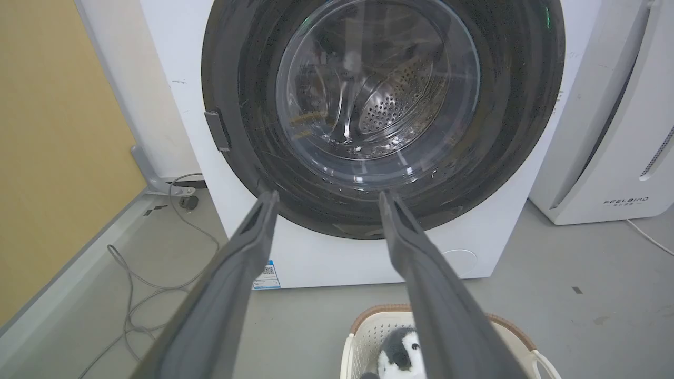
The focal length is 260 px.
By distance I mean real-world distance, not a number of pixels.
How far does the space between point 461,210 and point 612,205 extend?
0.657 m

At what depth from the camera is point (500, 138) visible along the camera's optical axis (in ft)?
1.261

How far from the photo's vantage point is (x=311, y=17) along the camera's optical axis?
0.330 meters

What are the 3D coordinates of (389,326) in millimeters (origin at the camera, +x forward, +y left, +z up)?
(473, -102, -266)

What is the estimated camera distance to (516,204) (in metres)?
0.494

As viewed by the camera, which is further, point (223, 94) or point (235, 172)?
point (235, 172)

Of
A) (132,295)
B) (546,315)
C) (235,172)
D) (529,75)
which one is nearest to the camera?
(529,75)

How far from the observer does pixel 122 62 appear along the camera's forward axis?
822mm

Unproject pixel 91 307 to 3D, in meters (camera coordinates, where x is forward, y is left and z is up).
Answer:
(0.678, 0.673, -0.344)

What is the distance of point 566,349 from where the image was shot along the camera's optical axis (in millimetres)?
501

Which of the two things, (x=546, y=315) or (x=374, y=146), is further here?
(x=546, y=315)

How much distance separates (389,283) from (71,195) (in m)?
0.952

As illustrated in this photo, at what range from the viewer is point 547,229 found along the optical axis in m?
0.779

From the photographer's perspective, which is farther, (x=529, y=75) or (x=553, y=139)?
(x=553, y=139)

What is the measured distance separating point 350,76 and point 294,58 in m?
0.089

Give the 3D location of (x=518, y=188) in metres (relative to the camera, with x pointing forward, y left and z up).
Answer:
(0.472, -0.345, -0.010)

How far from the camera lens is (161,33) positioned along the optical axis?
331 millimetres

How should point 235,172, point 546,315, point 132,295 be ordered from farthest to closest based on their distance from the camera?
1. point 132,295
2. point 546,315
3. point 235,172

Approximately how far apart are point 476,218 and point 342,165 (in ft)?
0.966

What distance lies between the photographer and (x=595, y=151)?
637 millimetres

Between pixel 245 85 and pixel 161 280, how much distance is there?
687mm

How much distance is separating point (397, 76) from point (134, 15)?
0.858 m

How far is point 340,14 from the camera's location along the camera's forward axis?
1.095 ft
